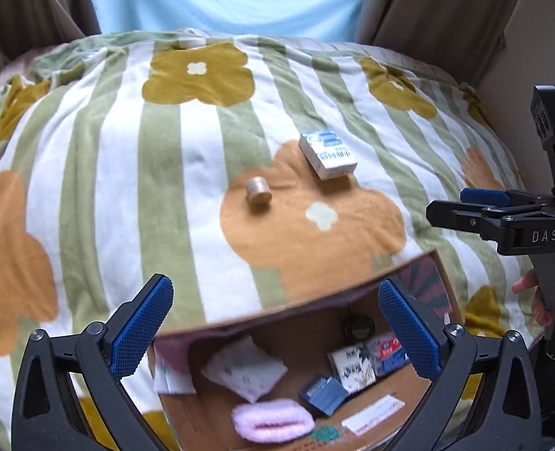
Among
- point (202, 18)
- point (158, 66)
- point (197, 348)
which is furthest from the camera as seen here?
point (202, 18)

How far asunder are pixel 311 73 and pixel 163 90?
1.249 ft

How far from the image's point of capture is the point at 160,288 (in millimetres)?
95

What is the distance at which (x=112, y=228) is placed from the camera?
286 mm

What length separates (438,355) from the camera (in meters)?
0.058

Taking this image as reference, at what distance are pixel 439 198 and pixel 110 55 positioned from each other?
886 millimetres

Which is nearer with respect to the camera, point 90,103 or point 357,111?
point 90,103

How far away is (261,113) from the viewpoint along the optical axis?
442mm

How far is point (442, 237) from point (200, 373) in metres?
0.453

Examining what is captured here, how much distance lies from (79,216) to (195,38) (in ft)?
1.824

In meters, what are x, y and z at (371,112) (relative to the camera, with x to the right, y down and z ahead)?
(0.230, -0.273, 0.515)

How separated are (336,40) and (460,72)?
703 millimetres

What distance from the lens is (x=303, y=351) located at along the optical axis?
270 millimetres

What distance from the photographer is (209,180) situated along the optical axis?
0.359 m

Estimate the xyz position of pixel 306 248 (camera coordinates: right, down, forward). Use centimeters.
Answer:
(4.1, 3.2, 33.5)

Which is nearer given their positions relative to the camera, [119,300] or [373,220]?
[119,300]

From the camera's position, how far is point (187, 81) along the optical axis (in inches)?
17.33

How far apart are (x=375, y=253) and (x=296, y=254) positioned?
122 millimetres

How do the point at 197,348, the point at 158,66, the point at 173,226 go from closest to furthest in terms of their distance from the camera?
the point at 197,348
the point at 173,226
the point at 158,66

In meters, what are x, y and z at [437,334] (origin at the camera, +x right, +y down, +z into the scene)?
(0.055, 0.038, 0.064)

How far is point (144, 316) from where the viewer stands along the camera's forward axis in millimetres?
79

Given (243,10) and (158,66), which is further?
(243,10)

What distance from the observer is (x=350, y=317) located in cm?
29.2
